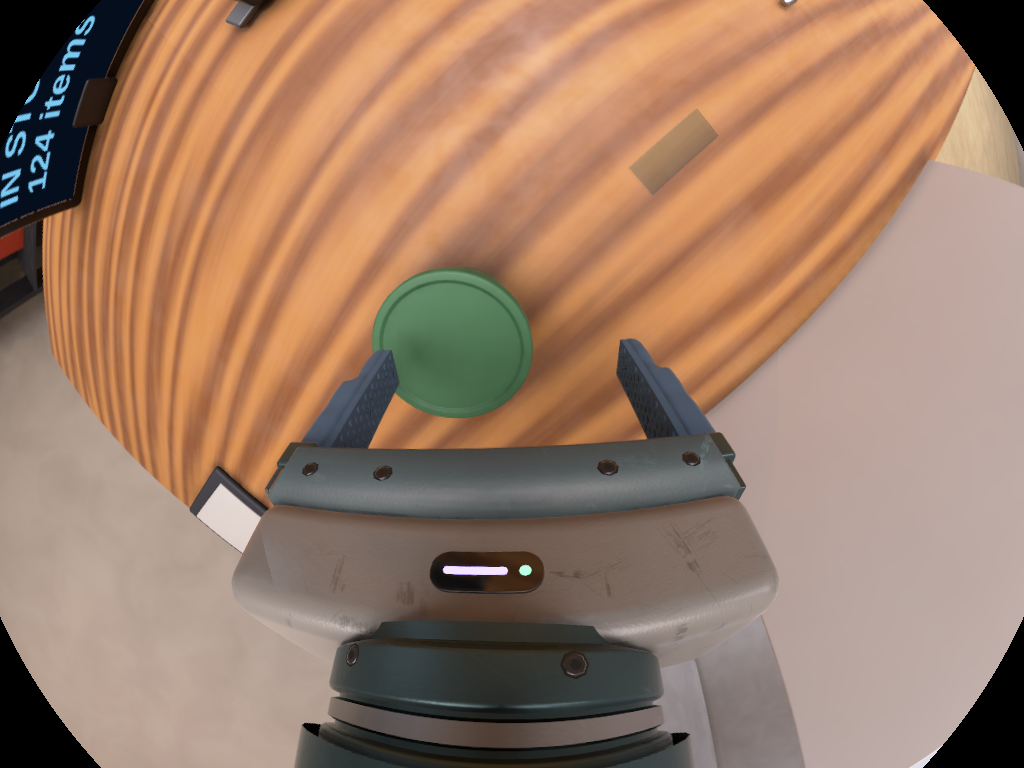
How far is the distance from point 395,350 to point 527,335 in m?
0.08

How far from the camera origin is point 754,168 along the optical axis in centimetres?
17.2

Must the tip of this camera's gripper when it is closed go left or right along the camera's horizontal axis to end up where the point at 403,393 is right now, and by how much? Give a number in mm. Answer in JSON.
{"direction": "left", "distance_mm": 64}

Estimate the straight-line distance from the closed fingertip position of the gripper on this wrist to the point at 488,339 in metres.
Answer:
0.03

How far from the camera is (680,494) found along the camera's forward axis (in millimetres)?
62

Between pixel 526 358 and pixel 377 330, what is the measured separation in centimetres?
8.7

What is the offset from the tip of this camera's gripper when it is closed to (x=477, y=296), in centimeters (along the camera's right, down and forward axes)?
(-1.5, -3.5, 1.0)

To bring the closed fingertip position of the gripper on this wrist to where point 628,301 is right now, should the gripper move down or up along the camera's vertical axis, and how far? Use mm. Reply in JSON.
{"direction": "up", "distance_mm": 49}

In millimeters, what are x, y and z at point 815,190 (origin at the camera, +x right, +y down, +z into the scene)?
(257, -164, 170)

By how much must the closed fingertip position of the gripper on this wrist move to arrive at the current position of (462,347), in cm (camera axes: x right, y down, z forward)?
(-2.5, -0.9, 2.6)

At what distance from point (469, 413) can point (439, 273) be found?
0.09 m

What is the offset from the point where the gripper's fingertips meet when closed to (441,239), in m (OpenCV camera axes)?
(-0.044, -0.086, 0.047)

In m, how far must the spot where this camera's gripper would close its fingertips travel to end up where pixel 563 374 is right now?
0.11

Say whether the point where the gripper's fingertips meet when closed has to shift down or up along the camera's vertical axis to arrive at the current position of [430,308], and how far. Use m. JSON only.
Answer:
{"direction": "up", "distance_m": 0.030}

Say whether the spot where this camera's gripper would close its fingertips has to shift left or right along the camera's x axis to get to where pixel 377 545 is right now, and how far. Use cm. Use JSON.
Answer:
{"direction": "left", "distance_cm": 2.2}

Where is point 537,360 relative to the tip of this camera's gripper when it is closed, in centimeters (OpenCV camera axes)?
(2.3, -0.7, 9.6)

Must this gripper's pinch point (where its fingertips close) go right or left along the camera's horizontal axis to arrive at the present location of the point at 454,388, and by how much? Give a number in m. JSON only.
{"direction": "left", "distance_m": 0.032}

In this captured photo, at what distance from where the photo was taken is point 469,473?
0.234 ft

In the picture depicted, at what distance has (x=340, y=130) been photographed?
0.538 ft

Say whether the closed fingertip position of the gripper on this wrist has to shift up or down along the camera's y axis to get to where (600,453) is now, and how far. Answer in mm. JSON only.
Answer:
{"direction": "down", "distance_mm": 27}
